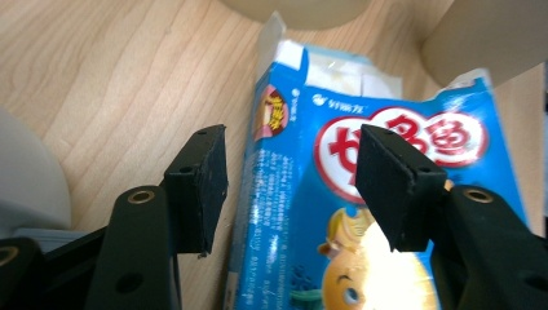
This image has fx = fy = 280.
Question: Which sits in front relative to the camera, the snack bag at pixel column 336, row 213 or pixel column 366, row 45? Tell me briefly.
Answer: Should be the snack bag at pixel column 336, row 213.

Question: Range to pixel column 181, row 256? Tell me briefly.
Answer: Its depth is about 0.116 m.

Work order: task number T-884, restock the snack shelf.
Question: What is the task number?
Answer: T-884

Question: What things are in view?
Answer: A torn-open snack box, black gripper fingers, two beige rounded objects and a pale grey object on a wood-grain surface.

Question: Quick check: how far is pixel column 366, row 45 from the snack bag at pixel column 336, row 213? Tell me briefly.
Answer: About 0.123 m, straight-line.

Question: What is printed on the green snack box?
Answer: The box is blue, with Chinese characters and a cartoon fish.

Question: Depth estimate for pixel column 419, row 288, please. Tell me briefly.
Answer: Pixel column 419, row 288 sits about 0.108 m away.

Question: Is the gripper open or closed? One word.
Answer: Open

